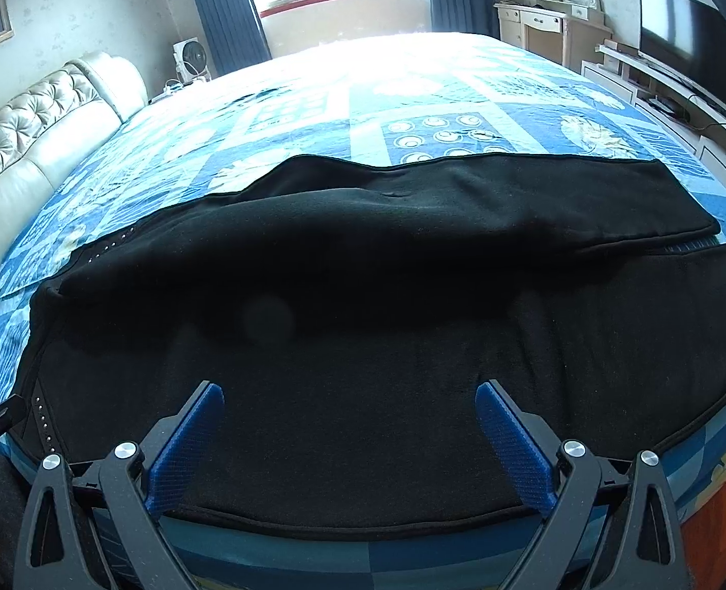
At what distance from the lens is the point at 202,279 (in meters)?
0.200

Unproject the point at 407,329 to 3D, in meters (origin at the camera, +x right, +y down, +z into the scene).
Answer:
(0.025, 0.019, 0.173)

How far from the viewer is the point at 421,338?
16.8 cm

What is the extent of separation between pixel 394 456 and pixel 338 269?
0.369 ft

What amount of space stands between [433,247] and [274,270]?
0.101m

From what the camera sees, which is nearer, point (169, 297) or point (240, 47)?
point (169, 297)

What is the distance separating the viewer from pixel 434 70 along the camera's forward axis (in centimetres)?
54.7

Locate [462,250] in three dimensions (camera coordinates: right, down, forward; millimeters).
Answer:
(59, -26, 178)

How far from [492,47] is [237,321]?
47.97 inches

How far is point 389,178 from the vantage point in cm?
26.7

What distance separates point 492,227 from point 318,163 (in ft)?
0.524

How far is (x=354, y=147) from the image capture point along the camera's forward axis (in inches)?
13.10

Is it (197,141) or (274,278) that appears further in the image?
(197,141)

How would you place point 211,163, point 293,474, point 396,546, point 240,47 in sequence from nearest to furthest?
point 396,546 → point 293,474 → point 211,163 → point 240,47

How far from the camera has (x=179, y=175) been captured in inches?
15.58

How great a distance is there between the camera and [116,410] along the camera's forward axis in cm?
15.7

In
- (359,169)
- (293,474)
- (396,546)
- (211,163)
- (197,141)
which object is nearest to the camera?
(396,546)

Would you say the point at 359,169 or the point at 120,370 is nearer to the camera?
the point at 120,370

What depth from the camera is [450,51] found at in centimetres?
72.2

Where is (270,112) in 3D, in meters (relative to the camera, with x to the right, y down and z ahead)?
(-0.172, -0.348, 0.500)

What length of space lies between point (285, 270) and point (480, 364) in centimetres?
13.0

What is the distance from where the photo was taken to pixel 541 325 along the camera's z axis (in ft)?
0.516

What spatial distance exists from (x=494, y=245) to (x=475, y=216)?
0.025 m
